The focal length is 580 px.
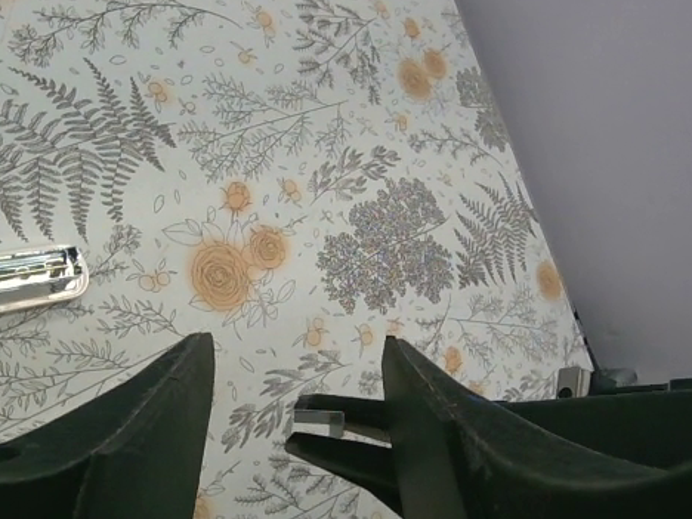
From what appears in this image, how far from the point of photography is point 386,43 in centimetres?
51.6

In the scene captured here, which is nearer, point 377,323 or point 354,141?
point 377,323

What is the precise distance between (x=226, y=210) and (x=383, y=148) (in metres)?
0.165

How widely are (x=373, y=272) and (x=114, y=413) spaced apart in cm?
35.4

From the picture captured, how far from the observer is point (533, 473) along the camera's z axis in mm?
63

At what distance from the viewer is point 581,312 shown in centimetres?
65.5

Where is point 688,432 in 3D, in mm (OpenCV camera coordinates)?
(73, 37, 126)

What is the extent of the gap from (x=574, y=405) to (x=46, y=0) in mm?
345

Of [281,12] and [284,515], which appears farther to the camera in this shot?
[281,12]

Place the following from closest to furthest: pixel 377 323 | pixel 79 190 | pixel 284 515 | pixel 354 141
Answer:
pixel 79 190 < pixel 284 515 < pixel 377 323 < pixel 354 141

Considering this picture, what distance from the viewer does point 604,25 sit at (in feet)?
1.851

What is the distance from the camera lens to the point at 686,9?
1.703 ft

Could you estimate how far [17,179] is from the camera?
29.1cm

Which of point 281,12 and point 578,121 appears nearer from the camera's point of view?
point 281,12

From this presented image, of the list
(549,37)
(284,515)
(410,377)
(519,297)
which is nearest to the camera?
(410,377)

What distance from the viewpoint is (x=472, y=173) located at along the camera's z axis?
1.807 feet

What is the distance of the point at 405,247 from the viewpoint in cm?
46.9

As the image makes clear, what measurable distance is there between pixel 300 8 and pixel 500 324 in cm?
31.4

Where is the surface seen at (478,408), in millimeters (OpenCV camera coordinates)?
(22, 25, 97)

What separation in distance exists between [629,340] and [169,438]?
0.629 metres

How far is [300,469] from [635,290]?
1.388 ft

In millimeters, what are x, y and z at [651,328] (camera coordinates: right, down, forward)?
(312, 72, 612)

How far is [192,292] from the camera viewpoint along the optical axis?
1.115 feet
